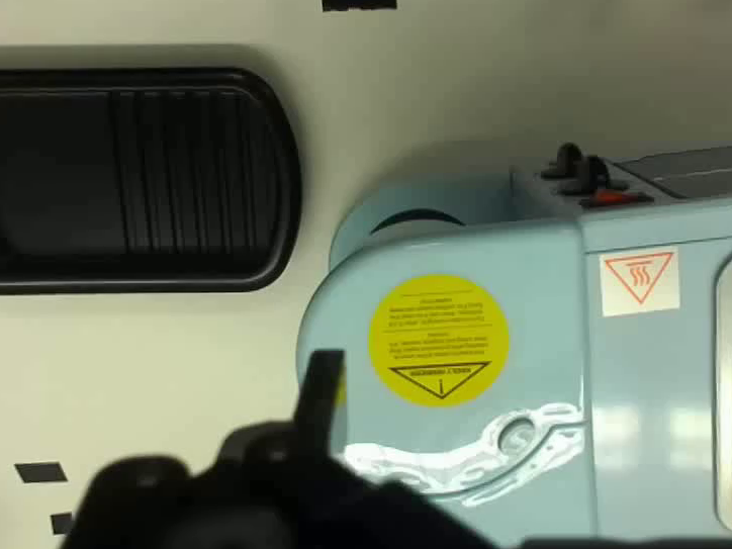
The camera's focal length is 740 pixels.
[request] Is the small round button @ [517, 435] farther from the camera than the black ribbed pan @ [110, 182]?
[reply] no
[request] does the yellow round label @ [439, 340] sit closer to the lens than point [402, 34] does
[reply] yes
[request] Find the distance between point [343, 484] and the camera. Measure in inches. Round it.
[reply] I'd say 4in.
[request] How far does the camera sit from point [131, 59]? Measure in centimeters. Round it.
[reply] 52cm from the camera.
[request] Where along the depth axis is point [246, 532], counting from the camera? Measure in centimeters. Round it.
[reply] Maybe 11cm.
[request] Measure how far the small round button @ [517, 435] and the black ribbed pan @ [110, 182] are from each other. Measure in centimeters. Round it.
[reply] approx 36cm
